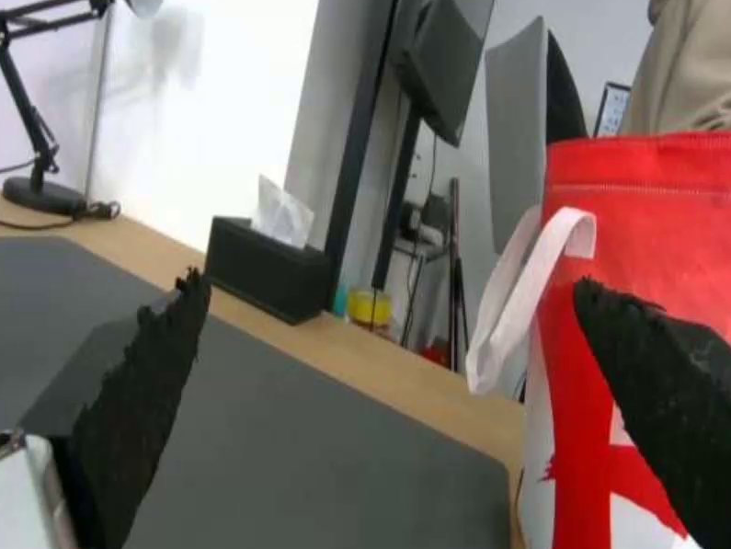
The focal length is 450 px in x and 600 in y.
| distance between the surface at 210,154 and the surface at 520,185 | 125.9 cm |
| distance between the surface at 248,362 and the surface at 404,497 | 23.6 cm |
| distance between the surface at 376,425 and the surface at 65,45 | 110.1 cm |
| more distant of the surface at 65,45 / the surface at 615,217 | the surface at 65,45 |
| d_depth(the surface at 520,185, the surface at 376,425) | 124.6 cm |
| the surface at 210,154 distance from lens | 101.0 cm |
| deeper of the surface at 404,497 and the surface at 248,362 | the surface at 248,362 |
